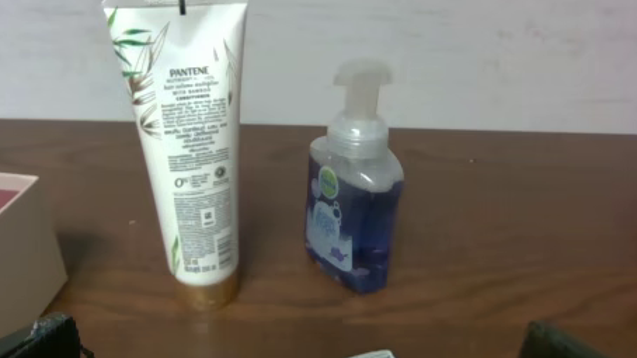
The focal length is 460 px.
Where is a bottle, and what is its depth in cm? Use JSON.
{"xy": [355, 184], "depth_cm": 30.6}
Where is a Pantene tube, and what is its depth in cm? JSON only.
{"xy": [177, 30], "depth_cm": 24.3}
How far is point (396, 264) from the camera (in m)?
0.380
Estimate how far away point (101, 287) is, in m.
0.345
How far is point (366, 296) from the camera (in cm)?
34.6
